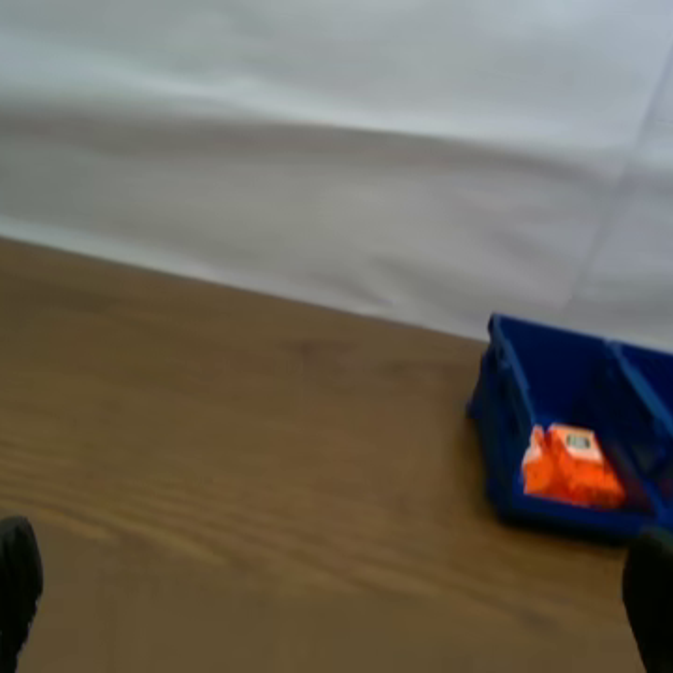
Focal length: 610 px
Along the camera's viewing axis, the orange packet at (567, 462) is four hundred six millimetres out.
